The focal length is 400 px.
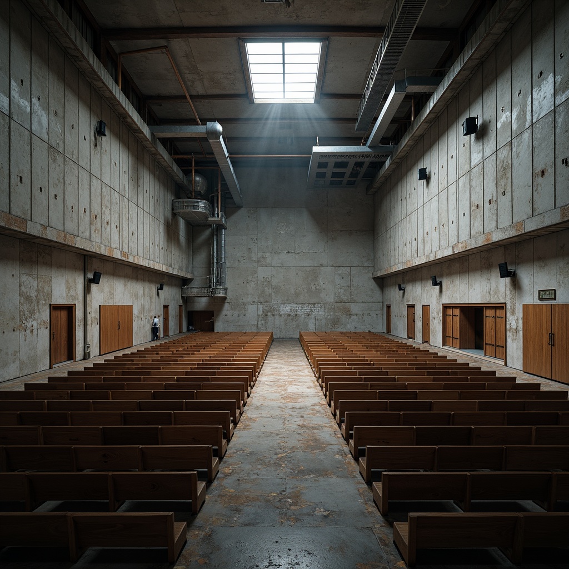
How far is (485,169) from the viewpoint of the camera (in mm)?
11781

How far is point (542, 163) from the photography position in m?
9.09

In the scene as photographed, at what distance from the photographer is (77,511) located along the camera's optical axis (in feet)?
11.1

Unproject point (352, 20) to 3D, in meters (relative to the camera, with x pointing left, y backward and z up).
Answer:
(-2.26, -13.25, 8.82)

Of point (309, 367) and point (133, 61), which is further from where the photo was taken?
point (133, 61)

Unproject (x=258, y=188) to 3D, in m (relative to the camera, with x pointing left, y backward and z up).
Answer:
(1.77, -26.58, 6.44)

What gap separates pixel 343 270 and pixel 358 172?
634 cm

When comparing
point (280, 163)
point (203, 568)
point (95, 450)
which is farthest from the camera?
point (280, 163)

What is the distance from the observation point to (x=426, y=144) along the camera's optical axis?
1675 cm

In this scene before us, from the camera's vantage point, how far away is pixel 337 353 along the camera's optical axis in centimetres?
1200

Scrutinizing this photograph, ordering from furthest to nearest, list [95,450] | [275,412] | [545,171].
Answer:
[545,171], [275,412], [95,450]

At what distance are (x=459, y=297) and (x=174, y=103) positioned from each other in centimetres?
1541

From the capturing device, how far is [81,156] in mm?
12469

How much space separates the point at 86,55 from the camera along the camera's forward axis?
11562 mm

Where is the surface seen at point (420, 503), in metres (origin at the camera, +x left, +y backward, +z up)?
(-1.23, -3.56, -1.97)

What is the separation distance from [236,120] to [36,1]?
39.5 ft

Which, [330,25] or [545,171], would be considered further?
[330,25]

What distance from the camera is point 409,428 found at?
420 centimetres

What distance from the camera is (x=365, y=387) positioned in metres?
6.93

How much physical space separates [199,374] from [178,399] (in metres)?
2.30

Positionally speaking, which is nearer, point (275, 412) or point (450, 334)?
point (275, 412)

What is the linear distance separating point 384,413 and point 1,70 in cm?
1057

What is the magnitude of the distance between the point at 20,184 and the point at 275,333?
61.1ft
